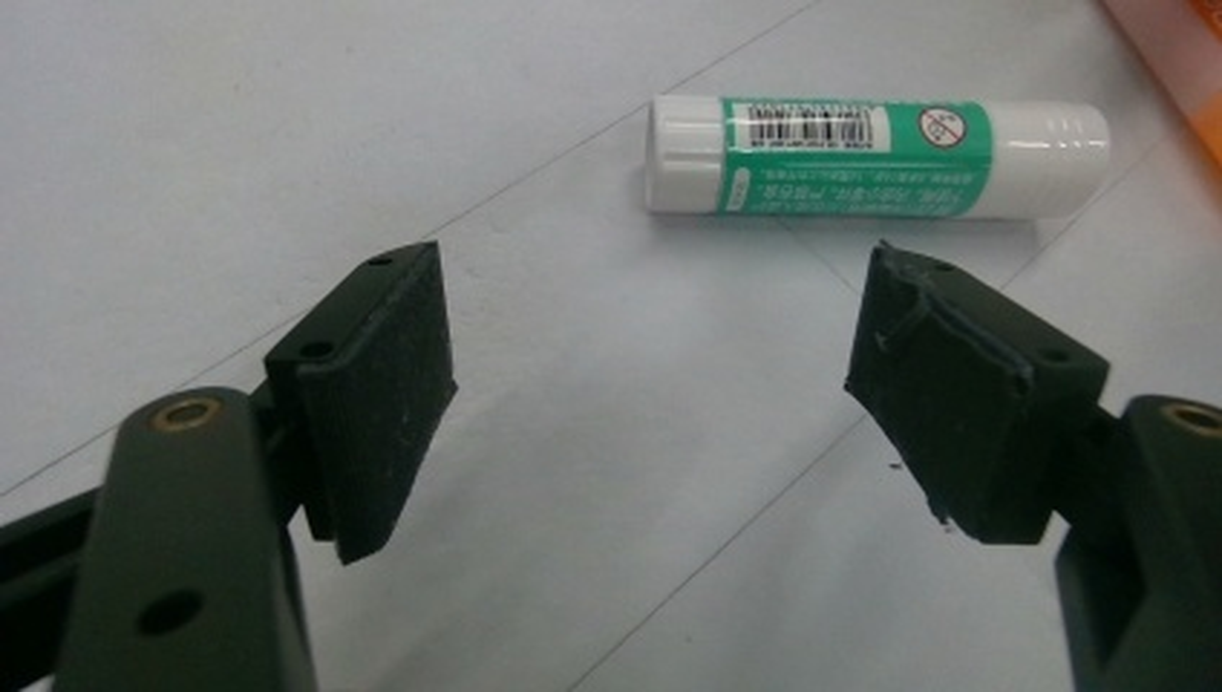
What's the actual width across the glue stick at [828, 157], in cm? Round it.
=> 2 cm
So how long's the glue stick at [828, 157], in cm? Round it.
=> 10 cm
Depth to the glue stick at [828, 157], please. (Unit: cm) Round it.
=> 13 cm
